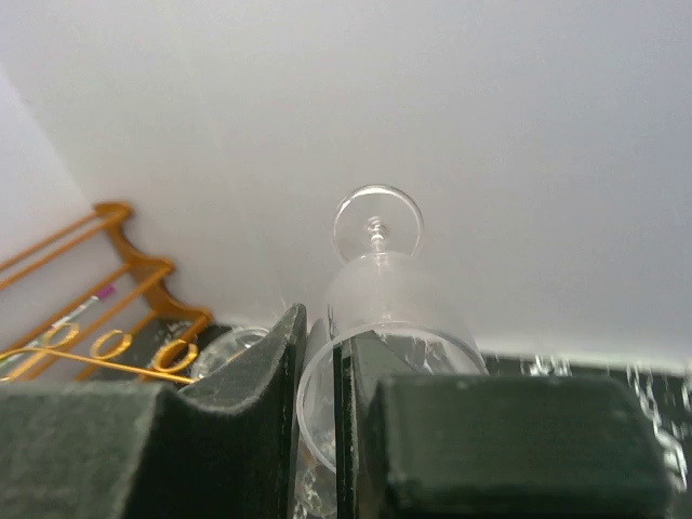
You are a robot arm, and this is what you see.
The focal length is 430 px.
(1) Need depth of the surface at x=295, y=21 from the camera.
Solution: Roughly 0.546 m
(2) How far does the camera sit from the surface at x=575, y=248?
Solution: Roughly 0.578 m
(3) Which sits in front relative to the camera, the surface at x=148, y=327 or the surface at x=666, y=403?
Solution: The surface at x=666, y=403
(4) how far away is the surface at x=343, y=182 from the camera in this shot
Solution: Roughly 0.655 m
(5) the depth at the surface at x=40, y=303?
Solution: Roughly 0.810 m
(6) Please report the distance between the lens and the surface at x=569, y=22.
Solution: Roughly 0.447 m
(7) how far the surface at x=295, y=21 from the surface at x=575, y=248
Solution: Roughly 0.480 m
